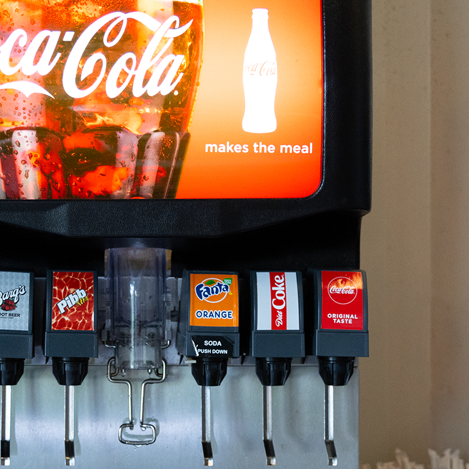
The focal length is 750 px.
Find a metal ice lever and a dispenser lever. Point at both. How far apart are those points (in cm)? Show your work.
Metal ice lever: at (142, 404), depth ≈ 90.9 cm
Dispenser lever: at (329, 426), depth ≈ 89.5 cm
Offset in the image plane ≈ 22.5 cm
Depth offset = 90.9 − 89.5 = 1.4 cm
Distance = √(offset in the image plane² + depth offset²) = √(22.5² + 1.4²) = 22.5 cm
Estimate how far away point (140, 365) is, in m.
0.90
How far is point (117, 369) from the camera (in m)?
0.91
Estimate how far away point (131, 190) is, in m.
0.85
